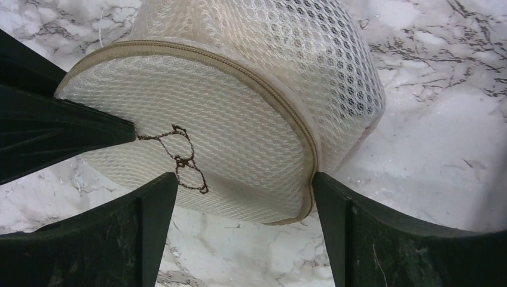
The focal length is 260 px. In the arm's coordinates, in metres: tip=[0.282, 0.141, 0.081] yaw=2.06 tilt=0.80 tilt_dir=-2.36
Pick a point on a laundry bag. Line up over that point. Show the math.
Laundry bag: pixel (240, 81)
Where the gripper would land: (246, 174)
Offset right in the image ≈ 0.010 m, ignoring height (the point only appears left of the landing spot because of the viewpoint)
Offset up in the image ≈ 0.050 m
Image right, in the arm's axes = (cos(yaw), sin(yaw)) = (cos(2.06), sin(2.06)) = (-0.470, 0.883)
Image up, in the arm's axes = (-sin(yaw), cos(yaw)) = (-0.883, -0.470)
Move = offset right · image right + offset up · image up = 0.010 · (-0.470, 0.883) + 0.050 · (-0.883, -0.470) = (-0.049, -0.015) m
Target = tip + move = (0.282, 0.141) + (-0.049, -0.015) = (0.233, 0.126) m
Distance to move = √((-0.049)² + (-0.015)²) = 0.051 m
Lined up already (within 0.02 m)? 0.051 ≥ 0.02, so no
